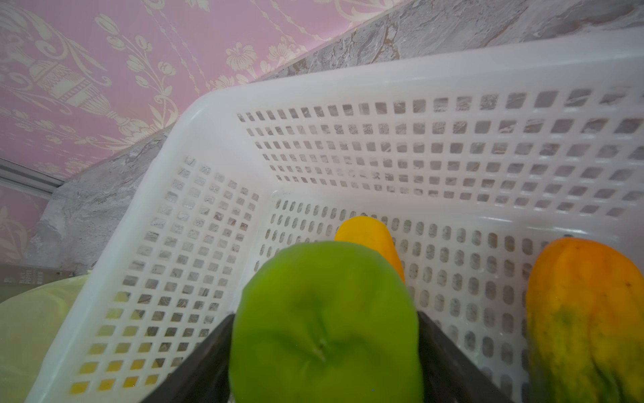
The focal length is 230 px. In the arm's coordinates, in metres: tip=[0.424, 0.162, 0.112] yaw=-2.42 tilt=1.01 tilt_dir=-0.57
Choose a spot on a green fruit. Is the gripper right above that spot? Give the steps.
Green fruit: at (325, 328)
Going straight down, the gripper lands at: (320, 325)
Offset right in the picture ≈ 0.013 m
Offset up in the picture ≈ -0.001 m
Picture right, in the arm's axes = (cos(yaw), sin(yaw)) = (cos(-2.42), sin(-2.42)) = (-0.751, -0.661)
Picture up, in the arm's axes = (-sin(yaw), cos(yaw)) = (0.661, -0.751)
Move = offset right × picture right + offset up × picture up = 0.013 × (-0.751, -0.661) + (-0.001) × (0.661, -0.751) = (-0.010, -0.008) m
Goal = tip + move = (0.424, 0.162) + (-0.010, -0.008) = (0.414, 0.154) m
Distance to move = √((-0.010)² + (-0.008)²) = 0.013 m
Lined up (within 0.02 m)? 0.013 < 0.02, so yes
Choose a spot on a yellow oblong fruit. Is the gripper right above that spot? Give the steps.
Yellow oblong fruit: at (584, 297)
Going straight down, the gripper lands at: (320, 325)
Offset right in the picture ≈ 0.107 m
Offset up in the picture ≈ 0.010 m
Picture right, in the arm's axes = (cos(yaw), sin(yaw)) = (cos(-2.42), sin(-2.42)) = (-0.751, -0.661)
Picture up, in the arm's axes = (-sin(yaw), cos(yaw)) = (0.661, -0.751)
Move = offset right × picture right + offset up × picture up = 0.107 × (-0.751, -0.661) + 0.010 × (0.661, -0.751) = (-0.074, -0.078) m
Goal = tip + move = (0.424, 0.162) + (-0.074, -0.078) = (0.350, 0.084) m
Distance to move = √((-0.074)² + (-0.078)²) = 0.108 m
Lined up (within 0.02 m)? 0.108 ≥ 0.02, so no
